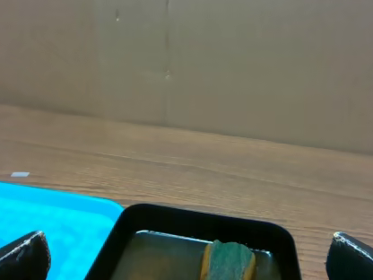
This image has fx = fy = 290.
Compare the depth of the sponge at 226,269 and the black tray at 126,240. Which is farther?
The black tray.
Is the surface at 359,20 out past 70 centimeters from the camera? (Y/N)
N.
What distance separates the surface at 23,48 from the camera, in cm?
65.9 centimeters.
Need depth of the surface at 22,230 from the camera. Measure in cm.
34.2 centimeters.
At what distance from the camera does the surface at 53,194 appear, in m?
0.392 meters.
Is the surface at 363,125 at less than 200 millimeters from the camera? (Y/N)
N.
